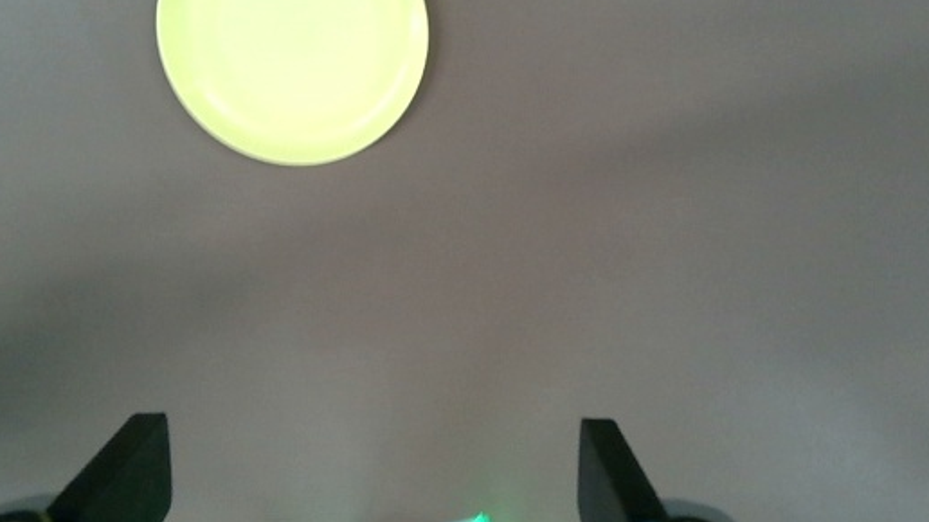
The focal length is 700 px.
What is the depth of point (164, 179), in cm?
52.5
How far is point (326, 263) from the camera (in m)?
0.56
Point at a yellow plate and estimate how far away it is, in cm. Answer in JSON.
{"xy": [292, 9], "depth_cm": 48.5}
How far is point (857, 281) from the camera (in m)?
0.59
